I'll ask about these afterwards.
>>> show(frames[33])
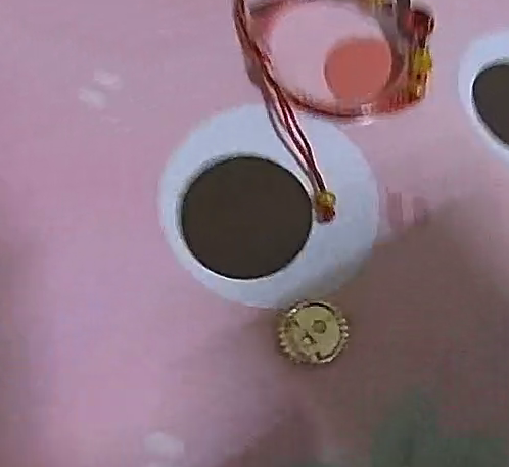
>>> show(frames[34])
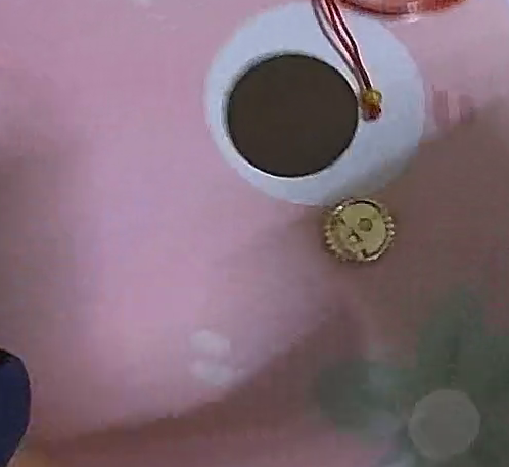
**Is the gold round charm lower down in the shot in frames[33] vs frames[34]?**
Yes.

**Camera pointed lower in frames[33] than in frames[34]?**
No.

